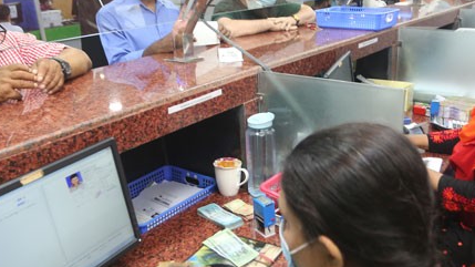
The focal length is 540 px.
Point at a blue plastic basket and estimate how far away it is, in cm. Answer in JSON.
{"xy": [172, 177], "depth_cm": 165.6}
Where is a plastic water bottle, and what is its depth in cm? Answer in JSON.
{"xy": [260, 151], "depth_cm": 157.6}
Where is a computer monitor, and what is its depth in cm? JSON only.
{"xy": [29, 255], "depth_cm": 95.8}
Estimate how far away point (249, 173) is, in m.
1.55
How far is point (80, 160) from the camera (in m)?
1.03
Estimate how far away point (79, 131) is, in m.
1.04
